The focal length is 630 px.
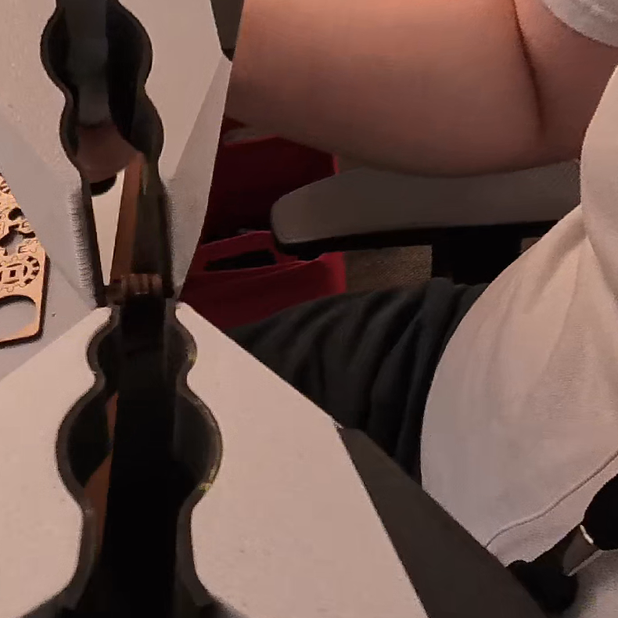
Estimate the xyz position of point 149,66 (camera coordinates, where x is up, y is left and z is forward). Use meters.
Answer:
(0.060, 0.041, 0.158)

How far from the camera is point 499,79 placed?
0.356 m

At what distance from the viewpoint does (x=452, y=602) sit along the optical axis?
74 millimetres

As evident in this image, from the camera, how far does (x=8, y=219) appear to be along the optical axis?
339 millimetres

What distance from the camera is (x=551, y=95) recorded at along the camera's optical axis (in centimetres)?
36.1

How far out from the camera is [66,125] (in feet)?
0.466

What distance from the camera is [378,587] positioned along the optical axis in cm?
7.3

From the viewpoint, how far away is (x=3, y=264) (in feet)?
1.017

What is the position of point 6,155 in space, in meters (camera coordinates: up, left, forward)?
(0.037, 0.071, 0.139)

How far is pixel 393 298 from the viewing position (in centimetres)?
45.3

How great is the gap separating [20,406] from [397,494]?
0.057 metres

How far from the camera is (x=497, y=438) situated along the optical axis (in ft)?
0.828

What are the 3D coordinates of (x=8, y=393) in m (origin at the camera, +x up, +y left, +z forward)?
(-0.014, 0.049, 0.094)
